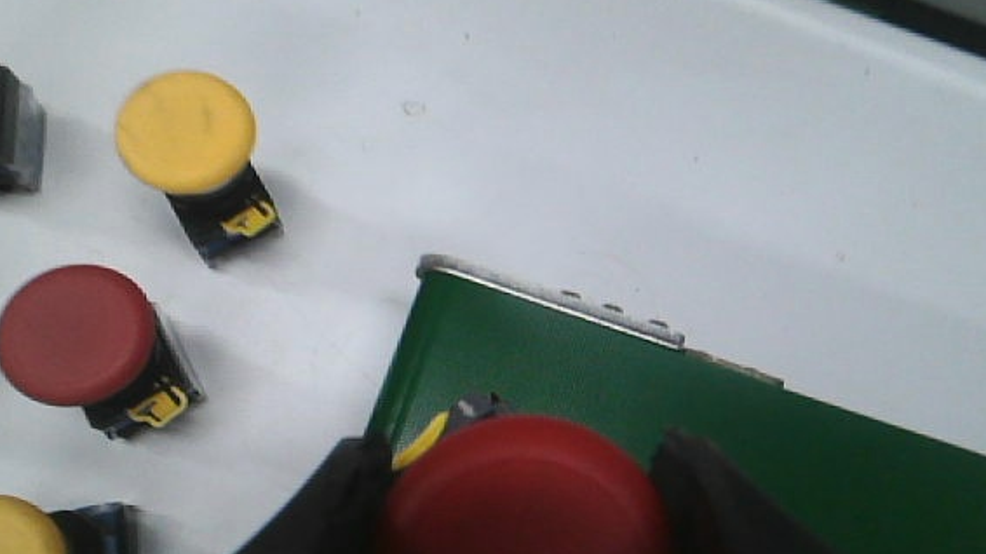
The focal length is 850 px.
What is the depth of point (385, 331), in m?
0.31
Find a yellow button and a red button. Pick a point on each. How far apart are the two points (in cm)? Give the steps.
Yellow button: at (185, 124), depth ~ 24.4 cm
Red button: at (75, 330), depth ~ 22.4 cm
Offset in the image plane ~ 6.1 cm
Depth offset = 24.4 - 22.4 = 2.0 cm
Distance = sqrt(offset in the image plane**2 + depth offset**2) = sqrt(6.1**2 + 2.0**2) = 6.4 cm
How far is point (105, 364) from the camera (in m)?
0.22
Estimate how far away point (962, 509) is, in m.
0.25
